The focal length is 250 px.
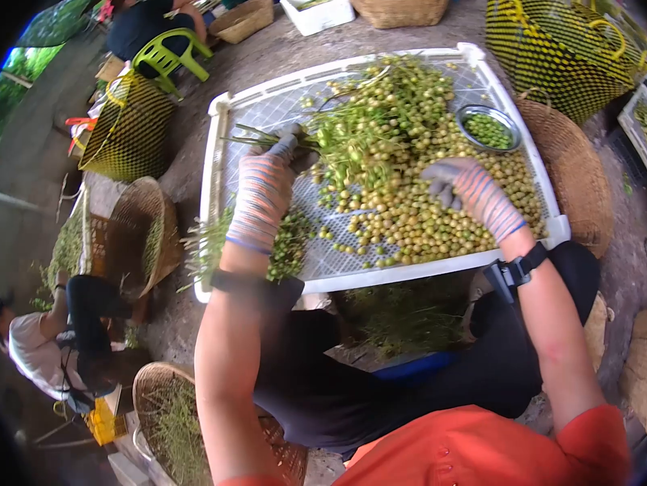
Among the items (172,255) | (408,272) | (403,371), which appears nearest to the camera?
(408,272)

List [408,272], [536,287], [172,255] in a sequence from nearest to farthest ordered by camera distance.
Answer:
1. [536,287]
2. [408,272]
3. [172,255]

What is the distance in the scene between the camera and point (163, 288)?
99.0 cm

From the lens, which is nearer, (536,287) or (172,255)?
(536,287)

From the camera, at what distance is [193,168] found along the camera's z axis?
3.606 ft

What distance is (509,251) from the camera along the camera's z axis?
0.26m

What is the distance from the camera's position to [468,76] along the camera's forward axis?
48.8 centimetres

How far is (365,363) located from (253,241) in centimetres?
61.3

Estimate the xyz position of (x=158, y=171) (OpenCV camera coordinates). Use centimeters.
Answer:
(-91.6, -38.7, 110.9)

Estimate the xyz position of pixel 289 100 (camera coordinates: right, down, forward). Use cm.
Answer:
(-10.4, -40.4, 62.1)

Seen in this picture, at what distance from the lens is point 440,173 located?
30.8 centimetres

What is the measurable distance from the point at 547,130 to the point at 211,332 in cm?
108.3

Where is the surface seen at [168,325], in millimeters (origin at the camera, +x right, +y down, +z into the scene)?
(-709, 369, 926)

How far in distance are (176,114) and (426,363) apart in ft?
5.62

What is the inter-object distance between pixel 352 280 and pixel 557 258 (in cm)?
34.6

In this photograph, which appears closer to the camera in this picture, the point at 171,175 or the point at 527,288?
the point at 527,288

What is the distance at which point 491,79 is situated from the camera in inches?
16.81

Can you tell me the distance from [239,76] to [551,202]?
160.7 centimetres

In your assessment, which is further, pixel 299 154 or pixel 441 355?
pixel 441 355

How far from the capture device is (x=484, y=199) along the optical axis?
0.26m

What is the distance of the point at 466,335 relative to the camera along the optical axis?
536mm

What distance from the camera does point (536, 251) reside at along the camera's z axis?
232 millimetres

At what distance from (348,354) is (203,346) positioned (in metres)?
0.57
